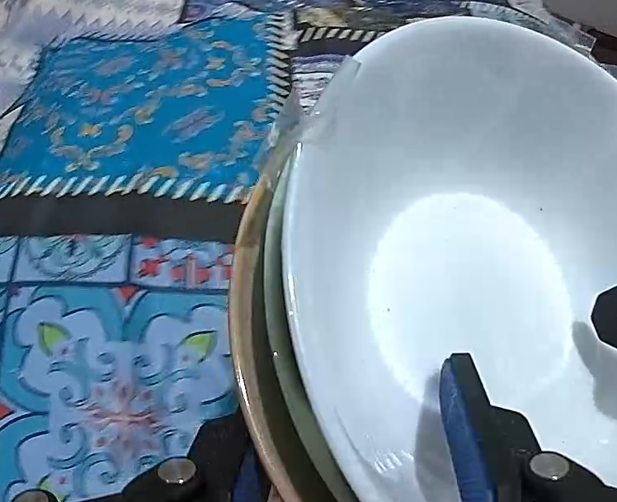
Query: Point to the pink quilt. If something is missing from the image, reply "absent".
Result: absent
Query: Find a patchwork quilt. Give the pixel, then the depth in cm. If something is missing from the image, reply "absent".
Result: [101, 173], 28 cm
